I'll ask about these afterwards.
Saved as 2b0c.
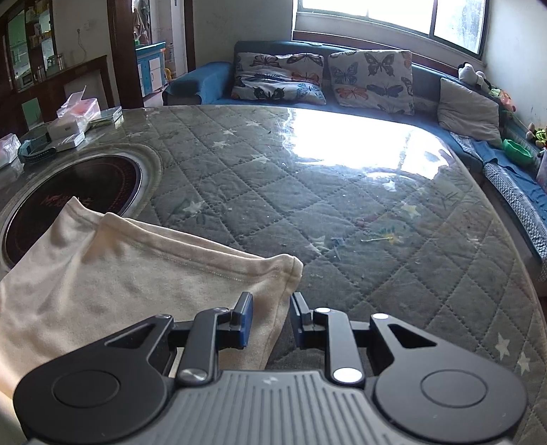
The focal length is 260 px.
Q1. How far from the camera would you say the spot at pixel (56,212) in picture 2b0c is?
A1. 26 centimetres.

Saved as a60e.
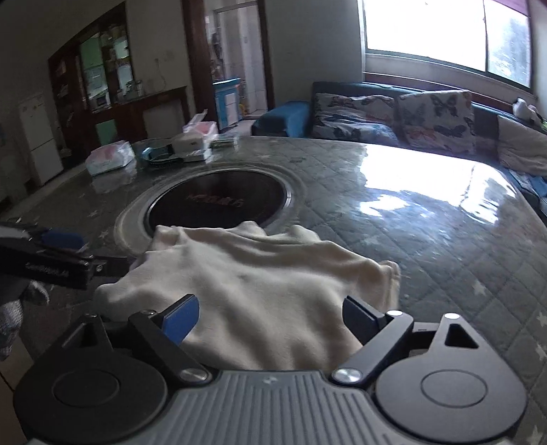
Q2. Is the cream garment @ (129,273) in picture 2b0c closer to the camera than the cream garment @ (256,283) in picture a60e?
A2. Yes.

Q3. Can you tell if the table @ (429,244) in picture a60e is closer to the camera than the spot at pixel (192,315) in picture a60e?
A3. No.

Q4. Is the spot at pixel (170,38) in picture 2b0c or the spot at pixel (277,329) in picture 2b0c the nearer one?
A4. The spot at pixel (277,329) in picture 2b0c.

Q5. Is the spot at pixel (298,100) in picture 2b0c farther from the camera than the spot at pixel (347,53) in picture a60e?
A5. No.

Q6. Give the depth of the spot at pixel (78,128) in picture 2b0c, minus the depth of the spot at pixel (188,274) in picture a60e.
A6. 18 centimetres.

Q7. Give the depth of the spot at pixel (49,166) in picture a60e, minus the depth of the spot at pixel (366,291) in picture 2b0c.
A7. 283 centimetres.

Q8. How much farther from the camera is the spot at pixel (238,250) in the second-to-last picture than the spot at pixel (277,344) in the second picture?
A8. 5 centimetres.

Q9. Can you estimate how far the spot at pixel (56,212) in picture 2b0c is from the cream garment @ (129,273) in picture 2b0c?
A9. 19 centimetres.

